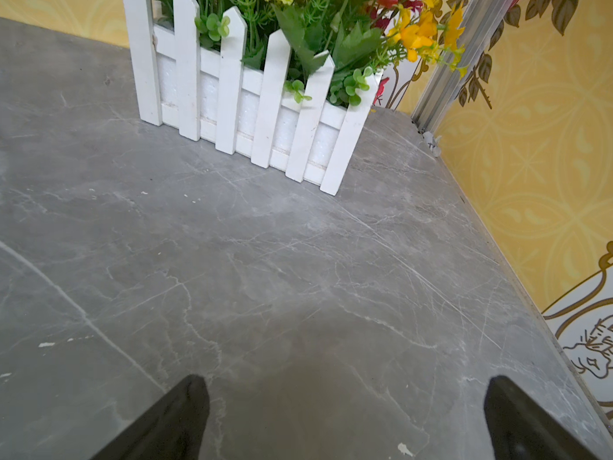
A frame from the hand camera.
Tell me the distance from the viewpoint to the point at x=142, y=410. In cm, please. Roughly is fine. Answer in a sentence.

I'd say 17 cm.

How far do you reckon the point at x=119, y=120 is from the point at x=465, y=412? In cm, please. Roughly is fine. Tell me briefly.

About 38 cm, straight-line.

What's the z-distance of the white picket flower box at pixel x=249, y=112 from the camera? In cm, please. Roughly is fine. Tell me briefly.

About 28 cm.

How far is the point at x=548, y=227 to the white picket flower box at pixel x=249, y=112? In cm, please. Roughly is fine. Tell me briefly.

37 cm

